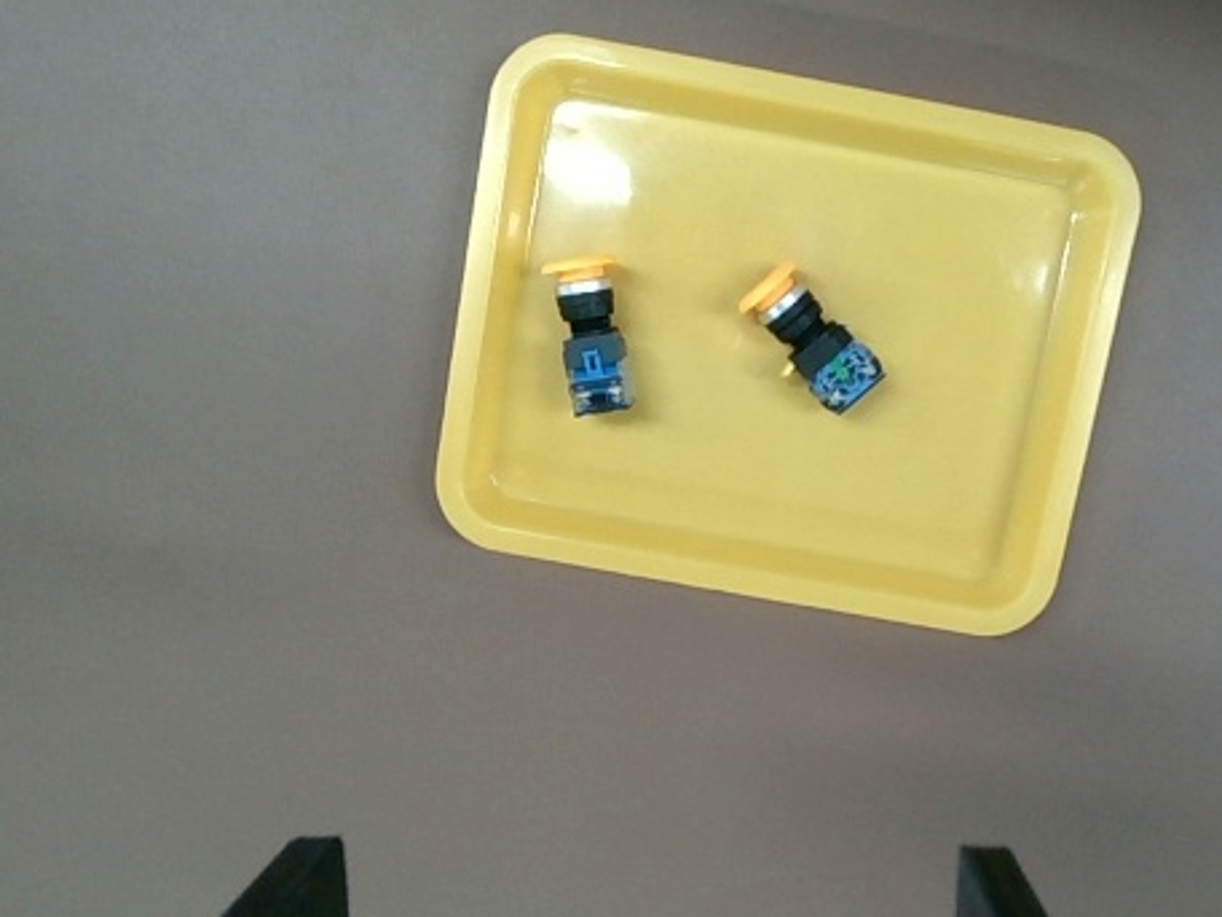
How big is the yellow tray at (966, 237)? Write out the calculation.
Real size ≈ 33.2 cm
Edge pixels: (466, 281), (1096, 393)
Size in pixels = √((1096 - 466)² + (393 - 281)²) = 640 px
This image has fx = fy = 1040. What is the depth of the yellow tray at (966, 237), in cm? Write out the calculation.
Depth = focal length × real size / size in pixels = 1040 × 33.2 / 640 = 54.0 cm
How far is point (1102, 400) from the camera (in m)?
0.56
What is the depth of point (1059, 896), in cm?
60.3
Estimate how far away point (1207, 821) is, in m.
0.60
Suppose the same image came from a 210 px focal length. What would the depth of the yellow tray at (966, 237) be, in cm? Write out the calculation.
Depth = focal length × real size / size in pixels = 210 × 33.2 / 640 = 10.9 cm
